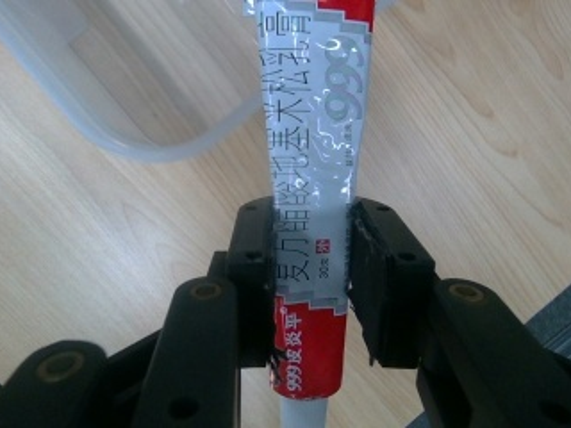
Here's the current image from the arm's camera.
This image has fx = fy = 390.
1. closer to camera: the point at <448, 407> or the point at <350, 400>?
point at <448, 407>
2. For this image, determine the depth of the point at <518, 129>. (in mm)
270
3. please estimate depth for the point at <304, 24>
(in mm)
82
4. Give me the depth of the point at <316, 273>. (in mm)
98
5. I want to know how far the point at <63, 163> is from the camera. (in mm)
220
